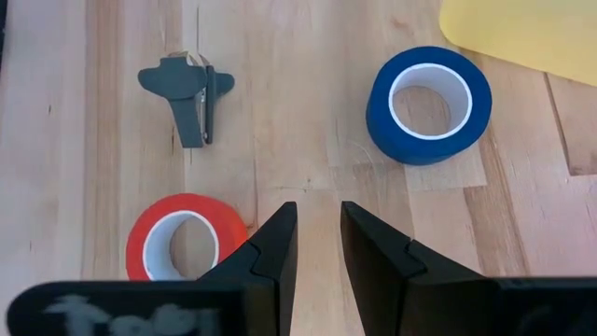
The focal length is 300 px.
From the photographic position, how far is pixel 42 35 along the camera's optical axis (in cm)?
22.3

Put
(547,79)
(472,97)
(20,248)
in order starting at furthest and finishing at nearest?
(20,248)
(547,79)
(472,97)

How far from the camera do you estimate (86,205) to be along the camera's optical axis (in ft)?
0.641

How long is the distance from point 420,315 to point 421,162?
0.117 m

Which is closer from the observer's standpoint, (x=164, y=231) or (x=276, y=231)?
(x=276, y=231)

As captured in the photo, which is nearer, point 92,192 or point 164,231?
point 164,231

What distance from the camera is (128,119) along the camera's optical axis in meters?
0.203

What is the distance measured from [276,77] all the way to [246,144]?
0.156 feet

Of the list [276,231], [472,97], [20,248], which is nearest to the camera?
[276,231]

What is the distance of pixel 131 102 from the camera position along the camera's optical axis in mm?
205

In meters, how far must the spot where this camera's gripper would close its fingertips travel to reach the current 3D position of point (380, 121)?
0.072

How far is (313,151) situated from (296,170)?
0.61 inches

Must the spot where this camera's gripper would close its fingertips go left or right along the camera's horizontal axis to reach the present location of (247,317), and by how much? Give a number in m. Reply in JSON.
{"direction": "left", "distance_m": 0.017}

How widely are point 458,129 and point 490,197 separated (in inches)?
1.84

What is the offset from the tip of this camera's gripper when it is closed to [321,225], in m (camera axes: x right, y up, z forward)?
(0.003, -0.016, 0.067)

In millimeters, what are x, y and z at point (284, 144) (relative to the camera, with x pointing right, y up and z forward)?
(-8, 14, 187)

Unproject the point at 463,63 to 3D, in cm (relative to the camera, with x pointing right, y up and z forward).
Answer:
(8.7, 5.4, 15.8)

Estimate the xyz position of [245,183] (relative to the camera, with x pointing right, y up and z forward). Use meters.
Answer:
(-0.031, -0.010, 0.186)

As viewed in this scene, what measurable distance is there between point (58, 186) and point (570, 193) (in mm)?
310

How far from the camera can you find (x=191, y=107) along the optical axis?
0.167m

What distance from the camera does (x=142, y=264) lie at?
16.0 centimetres

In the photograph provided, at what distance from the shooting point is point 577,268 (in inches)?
6.18

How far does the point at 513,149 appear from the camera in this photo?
171mm

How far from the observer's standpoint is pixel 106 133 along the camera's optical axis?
20.3cm

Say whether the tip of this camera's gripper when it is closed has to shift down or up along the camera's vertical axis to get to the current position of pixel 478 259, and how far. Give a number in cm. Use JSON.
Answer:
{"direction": "down", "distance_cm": 3.2}

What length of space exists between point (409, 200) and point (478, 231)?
0.131 feet
